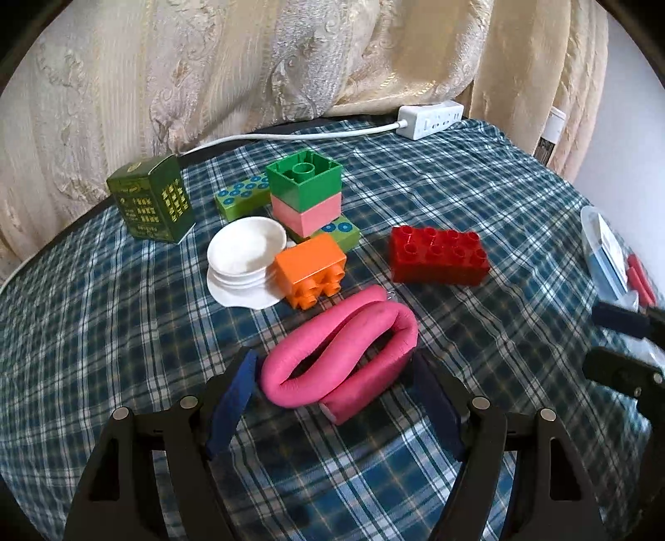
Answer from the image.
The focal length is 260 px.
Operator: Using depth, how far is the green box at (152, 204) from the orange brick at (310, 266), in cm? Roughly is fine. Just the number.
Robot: 13
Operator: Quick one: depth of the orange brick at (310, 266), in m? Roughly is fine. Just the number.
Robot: 0.12
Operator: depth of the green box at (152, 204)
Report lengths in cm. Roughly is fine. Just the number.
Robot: 14
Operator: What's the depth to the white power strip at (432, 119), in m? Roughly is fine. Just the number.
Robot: 0.29
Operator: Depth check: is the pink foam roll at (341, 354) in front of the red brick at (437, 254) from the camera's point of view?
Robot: yes
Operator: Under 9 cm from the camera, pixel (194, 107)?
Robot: no
